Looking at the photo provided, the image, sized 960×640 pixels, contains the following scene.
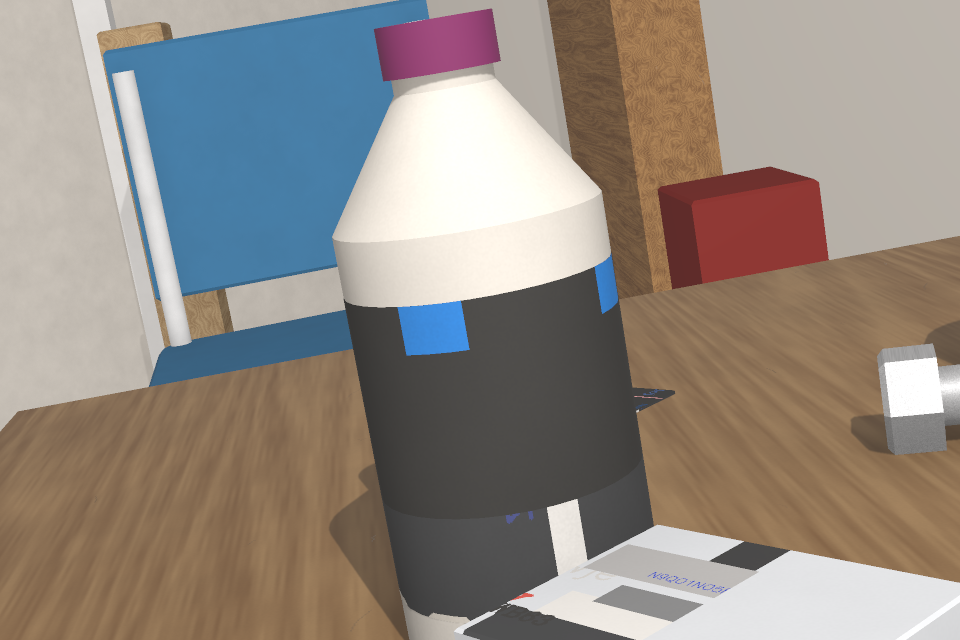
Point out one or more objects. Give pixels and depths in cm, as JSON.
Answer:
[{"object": "bottle", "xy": [484, 336], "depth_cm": 35.0}]

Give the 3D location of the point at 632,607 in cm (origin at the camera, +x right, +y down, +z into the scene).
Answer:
(3.4, 6.3, 32.6)

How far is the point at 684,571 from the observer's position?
1.118 ft

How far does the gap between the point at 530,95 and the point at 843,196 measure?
2.981ft

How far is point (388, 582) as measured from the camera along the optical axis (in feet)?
1.468

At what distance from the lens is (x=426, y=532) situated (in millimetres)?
368

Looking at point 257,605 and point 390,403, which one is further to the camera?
point 257,605

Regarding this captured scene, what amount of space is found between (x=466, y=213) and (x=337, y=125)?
5.327 ft

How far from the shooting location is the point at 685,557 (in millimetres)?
349

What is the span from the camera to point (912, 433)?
474 mm

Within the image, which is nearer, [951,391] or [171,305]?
[951,391]

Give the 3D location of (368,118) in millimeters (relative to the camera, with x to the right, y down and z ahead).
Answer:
(-146, -265, 1948)

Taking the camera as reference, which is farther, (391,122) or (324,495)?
(324,495)

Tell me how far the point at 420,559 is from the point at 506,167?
0.101m

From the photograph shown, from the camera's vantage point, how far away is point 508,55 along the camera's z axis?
397.7 centimetres

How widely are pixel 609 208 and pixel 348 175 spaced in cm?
138.8

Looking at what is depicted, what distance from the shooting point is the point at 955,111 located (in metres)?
3.311

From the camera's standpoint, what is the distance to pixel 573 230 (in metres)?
0.356
